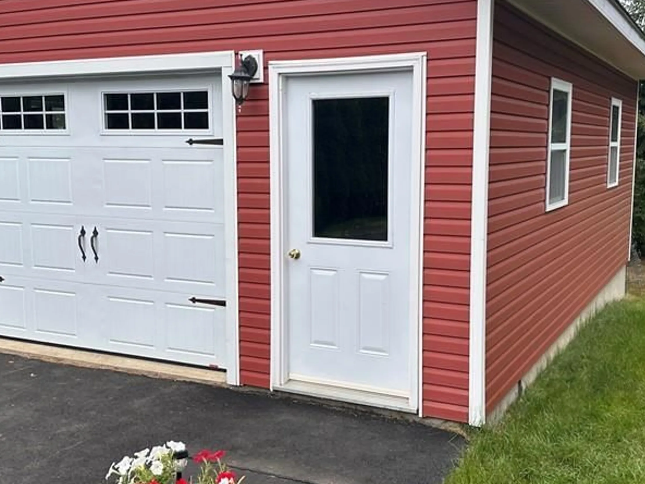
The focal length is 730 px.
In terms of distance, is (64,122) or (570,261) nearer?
(64,122)

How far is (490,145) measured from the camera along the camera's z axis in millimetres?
4138

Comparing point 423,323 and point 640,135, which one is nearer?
point 423,323

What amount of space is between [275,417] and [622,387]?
2548mm

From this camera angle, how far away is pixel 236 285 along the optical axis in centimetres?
480

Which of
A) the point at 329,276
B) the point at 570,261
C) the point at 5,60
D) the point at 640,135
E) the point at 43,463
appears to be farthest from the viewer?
the point at 640,135

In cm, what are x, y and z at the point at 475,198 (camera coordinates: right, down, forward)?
(85, -24, 406)

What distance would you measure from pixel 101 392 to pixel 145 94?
6.76 ft

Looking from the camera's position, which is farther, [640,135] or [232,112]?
[640,135]

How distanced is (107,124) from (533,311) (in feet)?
11.0

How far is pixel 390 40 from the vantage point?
4142 millimetres

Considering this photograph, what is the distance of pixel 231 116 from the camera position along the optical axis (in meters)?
4.64

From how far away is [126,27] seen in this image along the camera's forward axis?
494cm

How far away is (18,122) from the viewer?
5682 mm

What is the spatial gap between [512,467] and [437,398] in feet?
2.23

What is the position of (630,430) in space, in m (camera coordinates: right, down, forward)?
(1.83, 1.11, 4.36)

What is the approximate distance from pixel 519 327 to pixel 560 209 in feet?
5.19

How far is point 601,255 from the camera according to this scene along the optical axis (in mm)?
8214

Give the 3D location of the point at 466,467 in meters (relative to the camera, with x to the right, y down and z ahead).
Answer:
(0.72, 1.13, 3.69)

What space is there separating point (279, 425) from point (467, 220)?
160cm

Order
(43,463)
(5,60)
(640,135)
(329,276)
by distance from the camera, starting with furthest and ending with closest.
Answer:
1. (640,135)
2. (5,60)
3. (329,276)
4. (43,463)

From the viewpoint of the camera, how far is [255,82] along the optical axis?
14.9 feet

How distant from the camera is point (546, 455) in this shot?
12.8 feet
